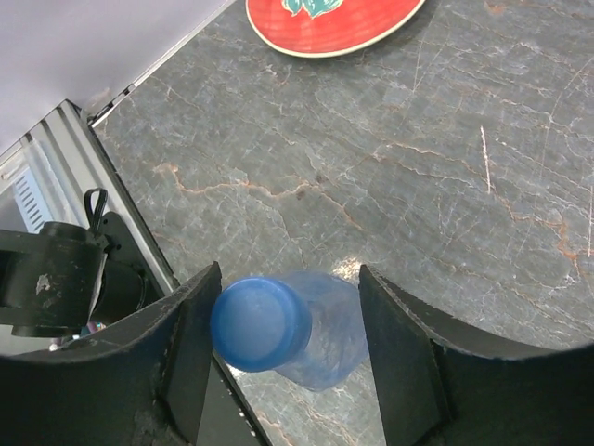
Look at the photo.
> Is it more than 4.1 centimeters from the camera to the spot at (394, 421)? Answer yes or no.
Yes.
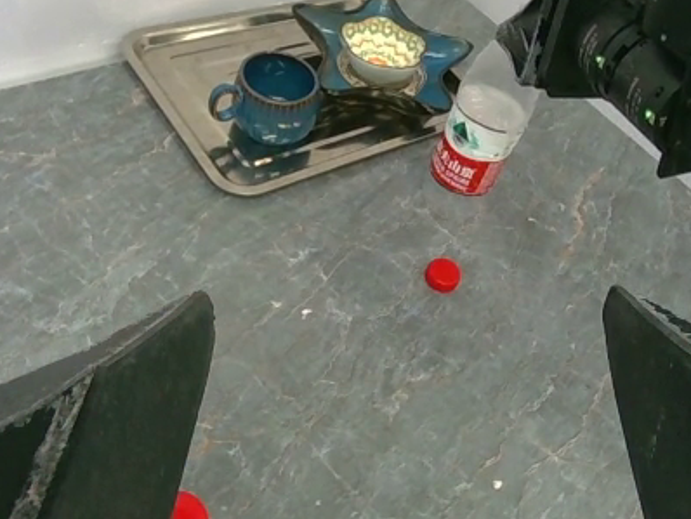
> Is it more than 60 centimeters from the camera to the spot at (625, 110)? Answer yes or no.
No.
